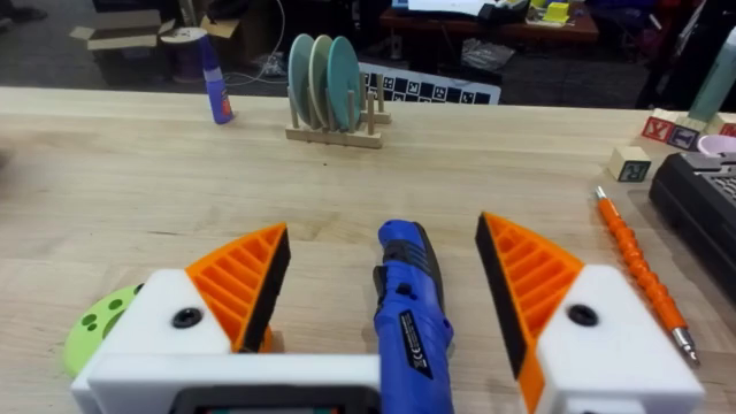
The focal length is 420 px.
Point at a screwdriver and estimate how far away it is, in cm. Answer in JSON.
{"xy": [409, 305], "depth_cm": 29.9}
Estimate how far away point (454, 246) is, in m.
0.404
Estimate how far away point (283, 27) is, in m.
3.120
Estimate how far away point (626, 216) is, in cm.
44.0
